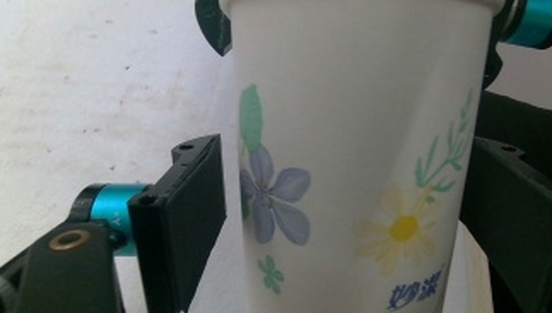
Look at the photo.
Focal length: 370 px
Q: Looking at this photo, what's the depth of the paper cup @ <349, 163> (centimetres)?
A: 6.8 centimetres
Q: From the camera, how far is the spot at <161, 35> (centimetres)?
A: 24.8 centimetres
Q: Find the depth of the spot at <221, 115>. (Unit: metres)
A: 0.215 metres
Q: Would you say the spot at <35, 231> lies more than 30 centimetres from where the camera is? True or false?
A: false
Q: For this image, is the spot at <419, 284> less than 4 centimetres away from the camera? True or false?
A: false
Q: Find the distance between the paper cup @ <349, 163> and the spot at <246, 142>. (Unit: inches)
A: 0.9 inches
